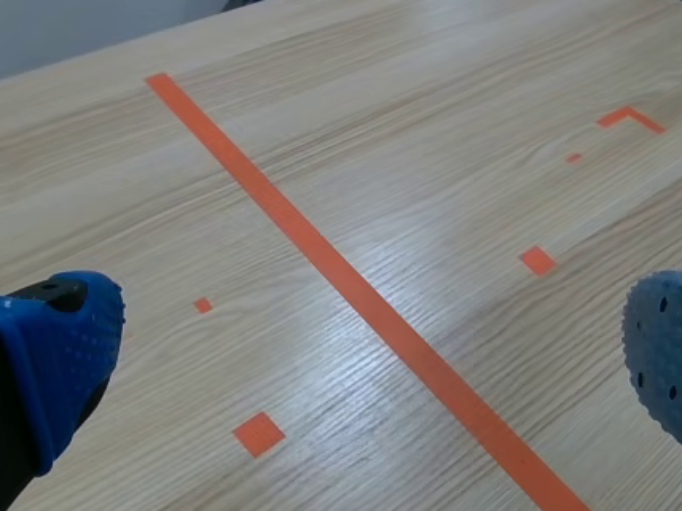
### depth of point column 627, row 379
349 mm

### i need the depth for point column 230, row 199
420 mm

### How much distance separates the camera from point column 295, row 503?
292 mm

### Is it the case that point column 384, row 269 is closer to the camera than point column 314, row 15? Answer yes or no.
Yes

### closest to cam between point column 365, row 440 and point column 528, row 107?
Point column 365, row 440

